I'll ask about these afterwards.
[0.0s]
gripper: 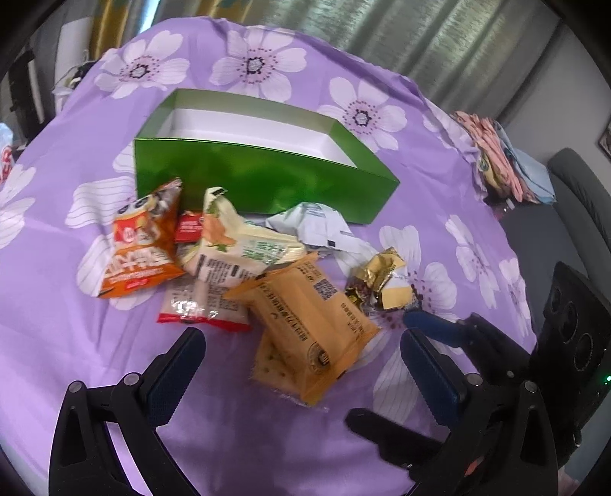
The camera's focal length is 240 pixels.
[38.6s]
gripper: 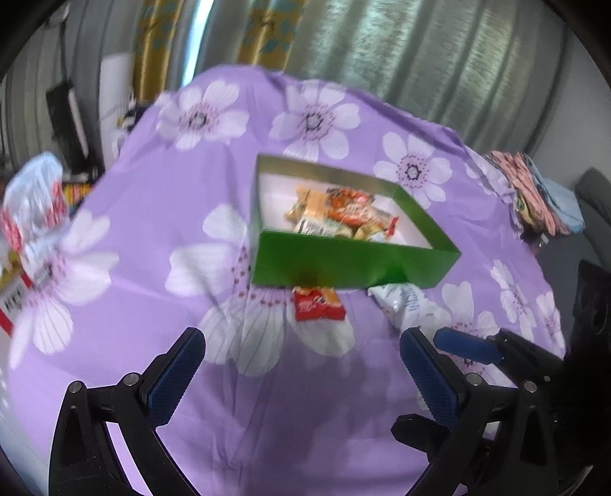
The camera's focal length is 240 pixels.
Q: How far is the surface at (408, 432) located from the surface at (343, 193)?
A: 291 mm
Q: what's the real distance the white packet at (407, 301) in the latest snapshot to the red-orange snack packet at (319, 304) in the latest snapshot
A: 94 mm
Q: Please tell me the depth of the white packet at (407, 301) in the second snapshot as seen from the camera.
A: 230 mm
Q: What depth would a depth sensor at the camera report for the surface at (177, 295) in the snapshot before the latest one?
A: 154 mm
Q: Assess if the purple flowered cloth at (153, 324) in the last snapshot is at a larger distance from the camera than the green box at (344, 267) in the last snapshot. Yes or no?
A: No
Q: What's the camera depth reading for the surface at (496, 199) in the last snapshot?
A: 518 mm
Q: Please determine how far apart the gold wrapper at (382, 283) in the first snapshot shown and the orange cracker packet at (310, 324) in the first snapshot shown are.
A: 84 mm
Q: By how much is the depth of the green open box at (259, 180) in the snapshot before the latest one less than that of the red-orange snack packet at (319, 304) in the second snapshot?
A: 44 mm
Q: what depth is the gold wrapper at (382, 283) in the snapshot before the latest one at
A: 190 mm
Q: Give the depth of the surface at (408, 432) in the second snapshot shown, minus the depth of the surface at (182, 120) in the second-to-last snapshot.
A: -194 mm
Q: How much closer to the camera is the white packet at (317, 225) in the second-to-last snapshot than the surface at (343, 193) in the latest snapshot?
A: 120 mm
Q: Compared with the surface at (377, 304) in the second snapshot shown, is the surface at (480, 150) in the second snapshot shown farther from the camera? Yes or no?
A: Yes
